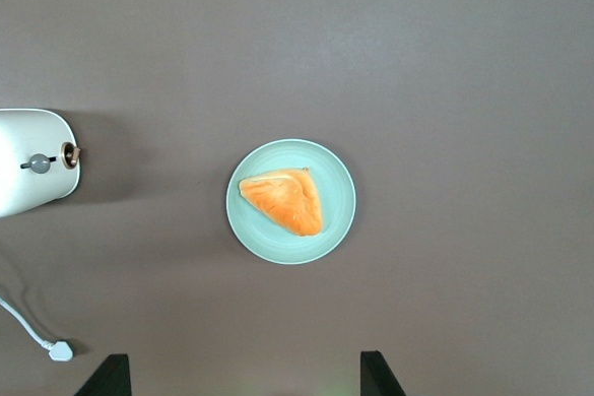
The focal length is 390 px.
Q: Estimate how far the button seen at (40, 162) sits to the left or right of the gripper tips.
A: left: 277 mm
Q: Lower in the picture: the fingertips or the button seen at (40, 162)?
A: the fingertips
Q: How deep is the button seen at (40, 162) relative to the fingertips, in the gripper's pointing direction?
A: approximately 330 mm
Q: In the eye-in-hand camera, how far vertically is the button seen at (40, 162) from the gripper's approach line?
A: up: 75 mm
